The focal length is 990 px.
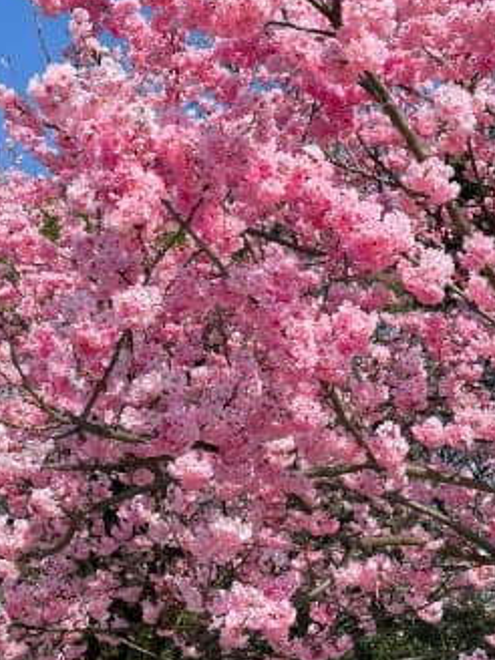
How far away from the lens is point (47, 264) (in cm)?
715

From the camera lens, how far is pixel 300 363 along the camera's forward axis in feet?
11.4

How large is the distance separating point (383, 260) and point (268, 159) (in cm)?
53

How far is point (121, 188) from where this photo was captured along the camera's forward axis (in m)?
3.26

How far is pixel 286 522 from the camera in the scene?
17.9ft

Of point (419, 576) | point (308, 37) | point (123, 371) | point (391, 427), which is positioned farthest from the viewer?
point (419, 576)

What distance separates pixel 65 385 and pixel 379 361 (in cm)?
246

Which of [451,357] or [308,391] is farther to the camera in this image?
[451,357]

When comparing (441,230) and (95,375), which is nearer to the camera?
(95,375)

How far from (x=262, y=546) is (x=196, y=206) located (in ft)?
8.77

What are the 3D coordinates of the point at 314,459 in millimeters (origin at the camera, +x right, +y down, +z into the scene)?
(278, 534, 4089)

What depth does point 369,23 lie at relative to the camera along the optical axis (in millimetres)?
2917

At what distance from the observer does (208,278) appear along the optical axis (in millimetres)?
4253

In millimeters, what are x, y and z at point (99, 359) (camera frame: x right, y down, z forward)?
(-589, 115, 3932)

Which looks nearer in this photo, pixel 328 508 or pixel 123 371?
pixel 123 371

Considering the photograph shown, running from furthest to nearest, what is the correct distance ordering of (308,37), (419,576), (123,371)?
(419,576)
(123,371)
(308,37)

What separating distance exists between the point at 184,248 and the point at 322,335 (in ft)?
5.39

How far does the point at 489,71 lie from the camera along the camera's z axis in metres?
4.79

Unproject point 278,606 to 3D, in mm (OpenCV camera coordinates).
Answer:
(147, 1304, 4713)

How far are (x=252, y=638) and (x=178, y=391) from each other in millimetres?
5105

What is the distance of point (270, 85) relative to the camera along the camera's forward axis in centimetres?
580

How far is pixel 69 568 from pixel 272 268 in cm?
479

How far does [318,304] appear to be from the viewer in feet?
12.9
